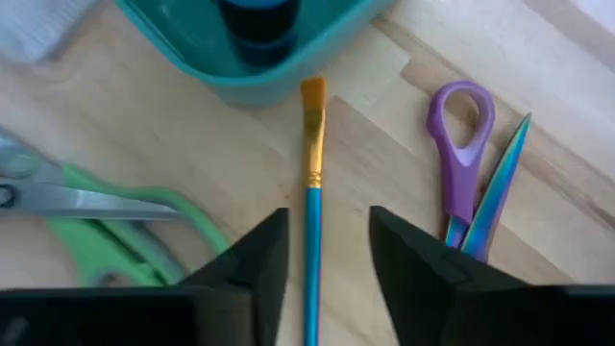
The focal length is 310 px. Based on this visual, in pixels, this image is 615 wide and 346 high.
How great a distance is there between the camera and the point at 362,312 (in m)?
0.16

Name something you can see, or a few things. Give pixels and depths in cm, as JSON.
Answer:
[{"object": "blue-handled brush", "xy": [312, 206], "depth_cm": 15.8}]

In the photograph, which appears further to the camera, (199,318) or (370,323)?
(370,323)

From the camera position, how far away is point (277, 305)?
0.08 metres

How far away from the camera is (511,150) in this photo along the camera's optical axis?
169mm

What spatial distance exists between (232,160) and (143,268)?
65mm

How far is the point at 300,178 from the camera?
16.2cm

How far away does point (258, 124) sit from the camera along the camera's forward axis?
0.534 ft

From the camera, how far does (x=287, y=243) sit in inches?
3.81

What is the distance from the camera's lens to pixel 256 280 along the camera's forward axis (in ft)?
0.20

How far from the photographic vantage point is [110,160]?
0.16 meters

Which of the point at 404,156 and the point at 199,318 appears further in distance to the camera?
the point at 404,156

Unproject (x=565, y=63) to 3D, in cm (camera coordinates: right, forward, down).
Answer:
(14.9, 17.8, -6.1)

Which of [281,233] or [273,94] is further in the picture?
[273,94]

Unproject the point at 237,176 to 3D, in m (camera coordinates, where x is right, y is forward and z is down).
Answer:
(-0.034, 0.160, 0.003)

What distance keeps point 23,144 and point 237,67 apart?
11.2 centimetres

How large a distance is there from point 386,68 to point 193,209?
12.5cm
